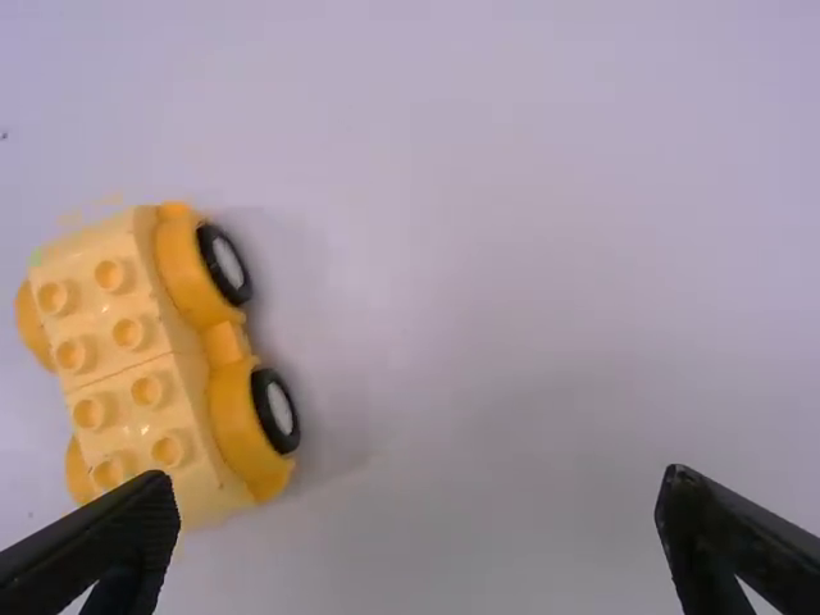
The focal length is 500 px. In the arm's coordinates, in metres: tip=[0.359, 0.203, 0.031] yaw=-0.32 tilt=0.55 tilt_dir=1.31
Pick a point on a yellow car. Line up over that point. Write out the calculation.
Yellow car: pixel (130, 304)
Spot straight below the gripper: (423, 442)
Offset right in the picture ≈ -0.075 m
Offset up in the picture ≈ 0.043 m
Picture right, in the arm's axes = (cos(yaw), sin(yaw)) = (cos(-0.32), sin(-0.32)) = (0.949, -0.315)
Picture up, in the arm's axes = (-sin(yaw), cos(yaw)) = (0.315, 0.949)
Move = offset right * picture right + offset up * picture up = -0.075 * (0.949, -0.315) + 0.043 * (0.315, 0.949) = (-0.058, 0.064) m
Goal = tip + move = (0.359, 0.203) + (-0.058, 0.064) = (0.301, 0.267) m
Distance to move = sqrt((-0.058)^2 + 0.064^2) = 0.086 m
Already lined up (within 0.02 m)? 0.086 >= 0.02, so no
